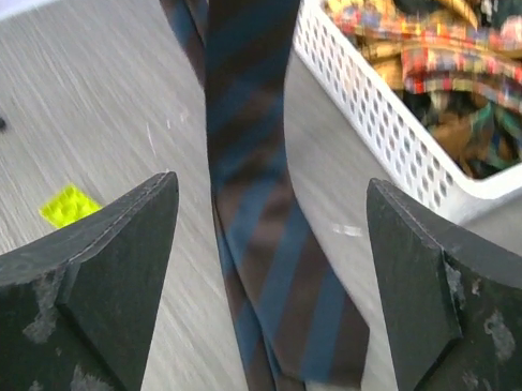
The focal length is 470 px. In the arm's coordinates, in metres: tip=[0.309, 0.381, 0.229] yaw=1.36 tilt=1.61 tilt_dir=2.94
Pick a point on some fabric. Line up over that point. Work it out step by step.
Fabric: pixel (302, 331)
Going straight down, the gripper lands at: (254, 372)
Offset right in the picture ≈ 0.032 m
Offset up in the picture ≈ 0.026 m
Picture right, in the arm's axes = (cos(yaw), sin(yaw)) = (cos(1.36), sin(1.36)) = (0.209, 0.978)
Picture up, in the arm's axes = (-sin(yaw), cos(yaw)) = (-0.978, 0.209)
Move = offset right * picture right + offset up * picture up = 0.032 * (0.209, 0.978) + 0.026 * (-0.978, 0.209) = (-0.019, 0.037) m
New position = tip + move = (0.309, 0.381) + (-0.019, 0.037) = (0.290, 0.418) m
Distance to move = sqrt((-0.019)^2 + 0.037^2) = 0.042 m
Lined up to begin with (within 0.02 m)? 0.042 >= 0.02, so no
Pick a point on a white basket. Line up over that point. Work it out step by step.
White basket: pixel (421, 170)
Going straight down, the gripper lands at: (254, 372)
Offset right in the picture ≈ 0.122 m
Offset up in the picture ≈ 0.132 m
Picture right, in the arm's axes = (cos(yaw), sin(yaw)) = (cos(1.36), sin(1.36)) = (0.209, 0.978)
Picture up, in the arm's axes = (-sin(yaw), cos(yaw)) = (-0.978, 0.209)
Move = offset right * picture right + offset up * picture up = 0.122 * (0.209, 0.978) + 0.132 * (-0.978, 0.209) = (-0.104, 0.147) m
New position = tip + move = (0.309, 0.381) + (-0.104, 0.147) = (0.205, 0.528) m
Distance to move = sqrt((-0.104)^2 + 0.147^2) = 0.180 m
Lined up to begin with (within 0.02 m)? 0.180 >= 0.02, so no
